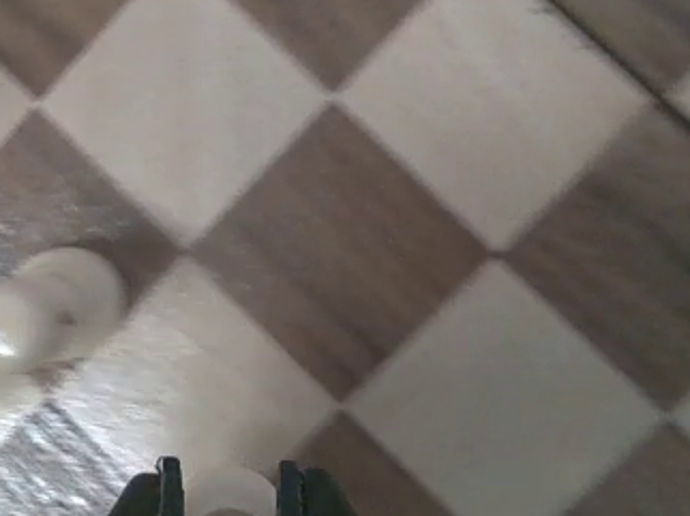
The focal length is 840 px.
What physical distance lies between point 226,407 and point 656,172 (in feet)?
0.215

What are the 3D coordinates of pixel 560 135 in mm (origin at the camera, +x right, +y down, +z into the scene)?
(28, -16, 116)

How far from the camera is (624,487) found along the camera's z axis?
12.0 centimetres

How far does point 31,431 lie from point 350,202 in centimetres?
5.7

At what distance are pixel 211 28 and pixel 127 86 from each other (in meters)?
0.014

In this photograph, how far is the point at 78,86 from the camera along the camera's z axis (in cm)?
11.5

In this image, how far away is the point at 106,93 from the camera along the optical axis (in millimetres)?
115

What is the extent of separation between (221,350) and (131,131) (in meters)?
0.033

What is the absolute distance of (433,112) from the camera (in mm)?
116

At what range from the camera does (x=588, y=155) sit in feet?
0.382

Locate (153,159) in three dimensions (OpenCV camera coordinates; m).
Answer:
(-0.027, -0.014, 0.116)

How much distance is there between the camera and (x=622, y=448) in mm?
119

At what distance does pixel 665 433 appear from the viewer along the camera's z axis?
119 millimetres

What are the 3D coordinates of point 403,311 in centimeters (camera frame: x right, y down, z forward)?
(0.8, 0.7, 11.8)

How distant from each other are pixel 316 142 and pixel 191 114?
0.058ft

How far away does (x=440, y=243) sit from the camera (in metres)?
0.117

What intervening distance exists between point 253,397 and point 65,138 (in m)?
0.046

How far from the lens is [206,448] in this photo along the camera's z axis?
119 millimetres
